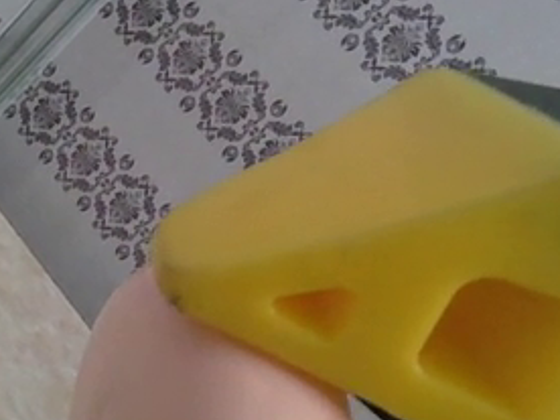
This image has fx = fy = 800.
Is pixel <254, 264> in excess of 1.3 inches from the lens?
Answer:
Yes.
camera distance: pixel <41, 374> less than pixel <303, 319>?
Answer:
No.
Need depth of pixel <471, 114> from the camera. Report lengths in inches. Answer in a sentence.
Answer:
Pixel <471, 114> sits 3.0 inches from the camera.
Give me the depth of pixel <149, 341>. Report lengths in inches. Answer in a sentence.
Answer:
The camera sees pixel <149, 341> at a depth of 2.8 inches.
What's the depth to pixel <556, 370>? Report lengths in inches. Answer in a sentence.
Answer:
Pixel <556, 370> has a depth from the camera of 2.6 inches.
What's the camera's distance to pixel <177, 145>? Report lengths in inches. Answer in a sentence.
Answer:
Relative to the camera, pixel <177, 145> sits at a depth of 28.4 inches.
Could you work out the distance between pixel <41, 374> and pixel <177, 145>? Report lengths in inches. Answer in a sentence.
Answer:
In the real scene, pixel <41, 374> and pixel <177, 145> are separated by 10.5 inches, point to point.
